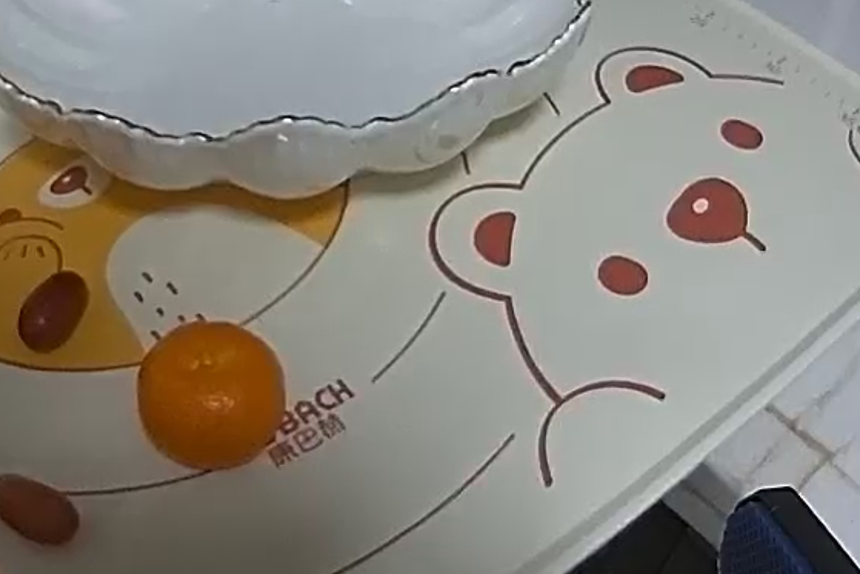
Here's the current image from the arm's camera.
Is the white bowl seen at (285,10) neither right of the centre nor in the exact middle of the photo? Yes.
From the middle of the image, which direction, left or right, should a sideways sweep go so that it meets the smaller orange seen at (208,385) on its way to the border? Left.
